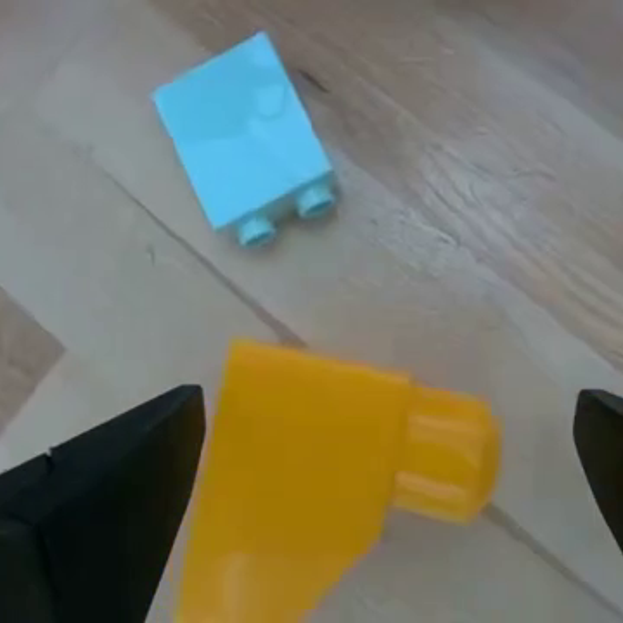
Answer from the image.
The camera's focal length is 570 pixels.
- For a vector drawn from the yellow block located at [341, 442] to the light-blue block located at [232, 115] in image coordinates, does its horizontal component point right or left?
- left
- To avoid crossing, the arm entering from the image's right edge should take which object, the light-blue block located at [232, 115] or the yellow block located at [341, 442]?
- the yellow block
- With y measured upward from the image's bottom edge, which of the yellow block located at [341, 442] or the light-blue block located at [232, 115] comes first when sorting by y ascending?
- the yellow block
